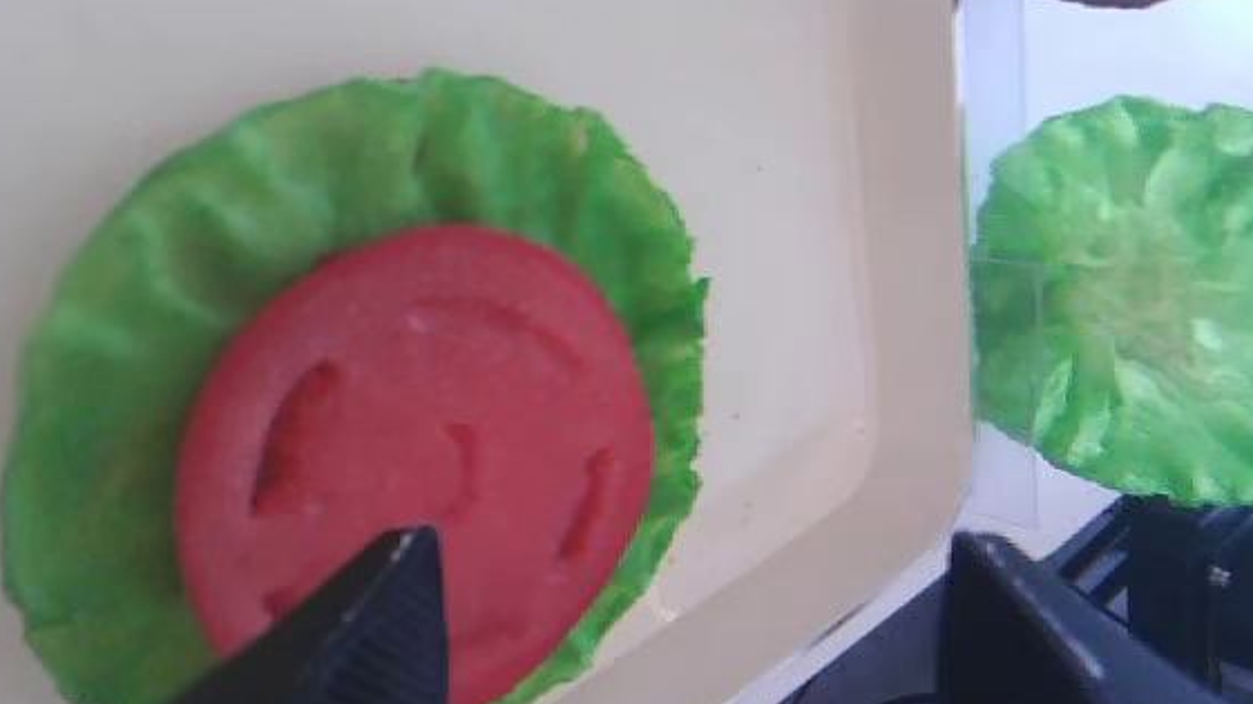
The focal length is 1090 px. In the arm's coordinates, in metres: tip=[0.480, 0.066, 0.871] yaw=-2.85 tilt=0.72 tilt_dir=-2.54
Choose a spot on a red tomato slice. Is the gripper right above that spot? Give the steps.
Red tomato slice: pixel (445, 381)
Spot straight below the gripper: (428, 452)
Gap right in the picture ~ 0.002 m
Gap up in the picture ~ 0.011 m
Picture right, in the arm's axes = (cos(yaw), sin(yaw)) = (cos(-2.85), sin(-2.85)) = (-0.958, -0.287)
Picture up, in the arm's axes = (-sin(yaw), cos(yaw)) = (0.287, -0.958)
Move = gap right * picture right + gap up * picture up = 0.002 * (-0.958, -0.287) + 0.011 * (0.287, -0.958) = (0.001, -0.011) m
Goal = tip + move = (0.480, 0.066) + (0.001, -0.011) = (0.481, 0.055) m
Distance to move = sqrt(0.001**2 + (-0.011)**2) = 0.011 m
Lined up (within 0.02 m)? 0.011 < 0.02, so yes
